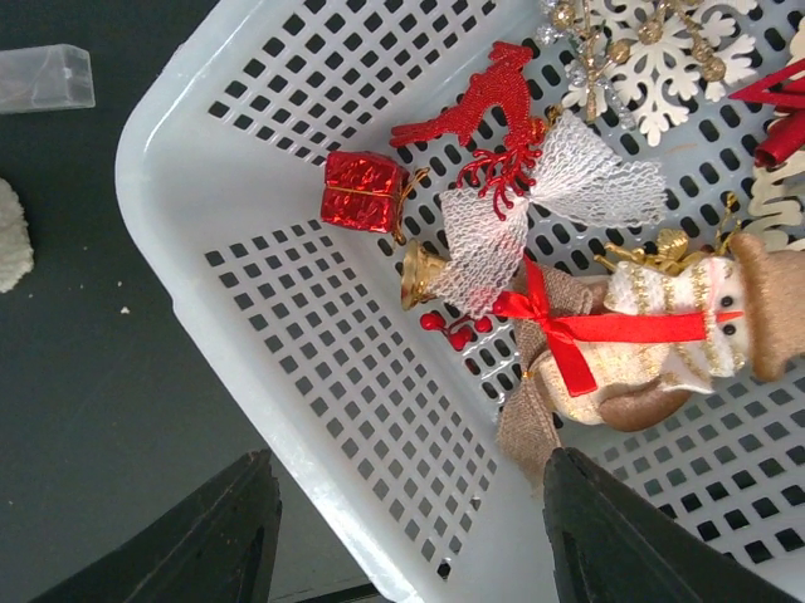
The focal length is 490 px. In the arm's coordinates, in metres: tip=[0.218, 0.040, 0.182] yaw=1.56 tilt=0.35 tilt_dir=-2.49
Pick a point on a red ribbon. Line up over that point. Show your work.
Red ribbon: pixel (562, 332)
Spot straight below the gripper: (478, 316)
Error right in the picture ~ 0.039 m
Error up in the picture ~ -0.003 m
Picture right, in the arm's axes = (cos(yaw), sin(yaw)) = (cos(1.56), sin(1.56)) = (0.011, 1.000)
Picture up, in the arm's axes = (-sin(yaw), cos(yaw)) = (-1.000, 0.011)
Move = error right * picture right + error up * picture up = 0.039 * (0.011, 1.000) + (-0.003) * (-1.000, 0.011) = (0.003, 0.039) m
New position = tip + move = (0.218, 0.040) + (0.003, 0.039) = (0.221, 0.079) m
Length of the move = sqrt(0.003**2 + 0.039**2) = 0.039 m
Lined up already (within 0.02 m)? 0.039 >= 0.02, so no
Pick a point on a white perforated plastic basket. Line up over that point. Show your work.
White perforated plastic basket: pixel (370, 408)
Spot straight below the gripper: (478, 316)
Error right in the picture ~ -0.042 m
Error up in the picture ~ -0.032 m
Picture right, in the arm's axes = (cos(yaw), sin(yaw)) = (cos(1.56), sin(1.56)) = (0.011, 1.000)
Picture up, in the arm's axes = (-sin(yaw), cos(yaw)) = (-1.000, 0.011)
Move = error right * picture right + error up * picture up = -0.042 * (0.011, 1.000) + (-0.032) * (-1.000, 0.011) = (0.032, -0.042) m
New position = tip + move = (0.218, 0.040) + (0.032, -0.042) = (0.250, -0.002) m
Length of the move = sqrt(0.032**2 + (-0.042)**2) = 0.053 m
Lined up already (within 0.02 m)? 0.053 >= 0.02, so no
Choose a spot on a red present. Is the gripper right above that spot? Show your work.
Red present: pixel (367, 189)
Spot straight below the gripper: (478, 316)
Error right in the picture ~ -0.049 m
Error up in the picture ~ 0.061 m
Picture right, in the arm's axes = (cos(yaw), sin(yaw)) = (cos(1.56), sin(1.56)) = (0.011, 1.000)
Picture up, in the arm's axes = (-sin(yaw), cos(yaw)) = (-1.000, 0.011)
Move = error right * picture right + error up * picture up = -0.049 * (0.011, 1.000) + 0.061 * (-1.000, 0.011) = (-0.062, -0.048) m
New position = tip + move = (0.218, 0.040) + (-0.062, -0.048) = (0.156, -0.008) m
Length of the move = sqrt((-0.062)**2 + (-0.048)**2) = 0.078 m
Lined up (within 0.02 m)? 0.078 >= 0.02, so no
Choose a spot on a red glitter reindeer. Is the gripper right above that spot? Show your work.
Red glitter reindeer: pixel (501, 87)
Spot straight below the gripper: (478, 316)
Error right in the picture ~ 0.009 m
Error up in the picture ~ 0.107 m
Picture right, in the arm's axes = (cos(yaw), sin(yaw)) = (cos(1.56), sin(1.56)) = (0.011, 1.000)
Picture up, in the arm's axes = (-sin(yaw), cos(yaw)) = (-1.000, 0.011)
Move = error right * picture right + error up * picture up = 0.009 * (0.011, 1.000) + 0.107 * (-1.000, 0.011) = (-0.107, 0.010) m
New position = tip + move = (0.218, 0.040) + (-0.107, 0.010) = (0.111, 0.050) m
Length of the move = sqrt((-0.107)**2 + 0.010**2) = 0.107 m
Lined up (within 0.02 m)? 0.107 >= 0.02, so no
